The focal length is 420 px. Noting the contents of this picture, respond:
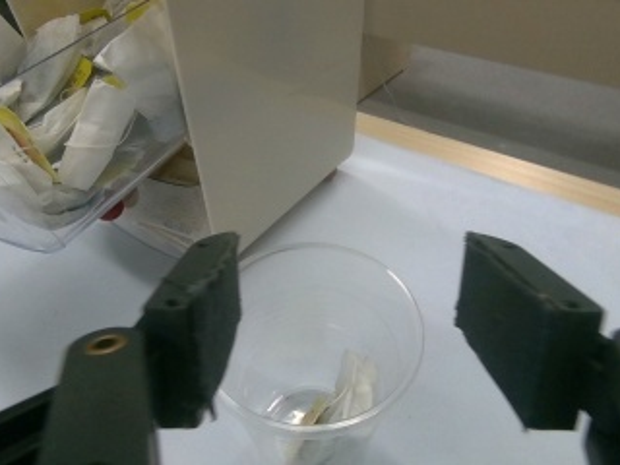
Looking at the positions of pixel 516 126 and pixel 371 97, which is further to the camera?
pixel 371 97

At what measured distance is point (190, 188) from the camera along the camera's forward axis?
0.232 m

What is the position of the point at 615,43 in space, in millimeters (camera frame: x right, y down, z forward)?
(879, -545, 1200)

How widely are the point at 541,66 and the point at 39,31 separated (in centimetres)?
148.8

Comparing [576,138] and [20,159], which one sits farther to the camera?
[576,138]

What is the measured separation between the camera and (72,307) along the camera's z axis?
25.3 cm

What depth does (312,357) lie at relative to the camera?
0.203m

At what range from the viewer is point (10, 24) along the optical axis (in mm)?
215

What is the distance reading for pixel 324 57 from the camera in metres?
0.251

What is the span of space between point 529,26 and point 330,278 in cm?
145.1

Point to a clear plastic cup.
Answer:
[318,340]

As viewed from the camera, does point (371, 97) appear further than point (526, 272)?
Yes

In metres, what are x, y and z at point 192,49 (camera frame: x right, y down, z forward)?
(-0.046, -0.072, 0.166)

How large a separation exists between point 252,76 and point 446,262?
0.170 m

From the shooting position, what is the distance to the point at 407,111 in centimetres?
186.4

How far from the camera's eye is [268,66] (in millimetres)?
209

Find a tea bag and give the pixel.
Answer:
(347, 386)

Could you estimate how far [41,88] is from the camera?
0.640 feet

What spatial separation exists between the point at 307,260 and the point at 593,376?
10.9cm
